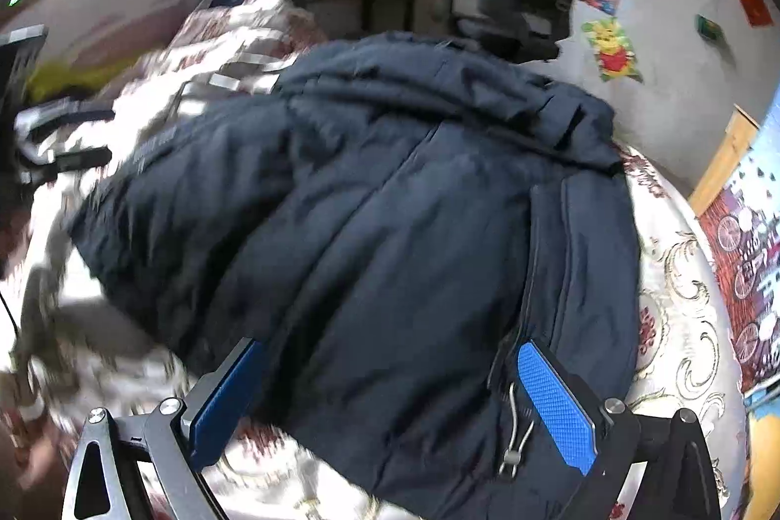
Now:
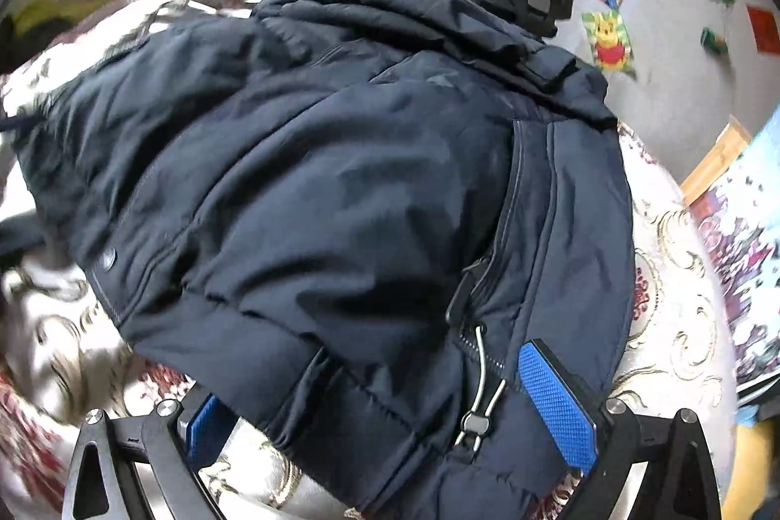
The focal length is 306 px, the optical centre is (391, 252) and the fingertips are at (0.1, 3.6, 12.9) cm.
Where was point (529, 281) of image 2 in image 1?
[551, 342]
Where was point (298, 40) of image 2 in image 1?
[330, 127]
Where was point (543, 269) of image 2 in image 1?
[561, 332]
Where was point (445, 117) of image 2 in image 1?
[472, 210]
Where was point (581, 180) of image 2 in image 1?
[593, 238]
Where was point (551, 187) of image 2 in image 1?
[566, 253]
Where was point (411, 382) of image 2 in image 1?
[455, 436]
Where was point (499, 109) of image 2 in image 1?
[517, 183]
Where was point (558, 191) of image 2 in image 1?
[573, 256]
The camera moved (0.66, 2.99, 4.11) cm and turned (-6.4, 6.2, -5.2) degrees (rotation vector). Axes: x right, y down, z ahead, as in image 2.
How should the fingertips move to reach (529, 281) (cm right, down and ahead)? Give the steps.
Same point in image 1: (551, 342)
Lens distortion: too large to triangulate
Estimated depth ≈ 14.0 cm
Right of the camera ≈ 6.8 cm
Down from the camera ≈ 1.4 cm
Offset = (right, down, depth) - fingertips = (6.8, 1.4, 14.0) - (0.1, 3.6, 12.9) = (6.7, -2.2, 1.1) cm
Between the fingers? no
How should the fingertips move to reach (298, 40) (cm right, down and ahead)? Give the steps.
Same point in image 1: (330, 127)
Lens distortion: too large to triangulate
Estimated depth ≈ 20.8 cm
Right of the camera ≈ -8.1 cm
Down from the camera ≈ -18.4 cm
Offset = (right, down, depth) - fingertips = (-8.1, -18.4, 20.8) - (0.1, 3.6, 12.9) = (-8.2, -22.0, 7.9) cm
Between the fingers? no
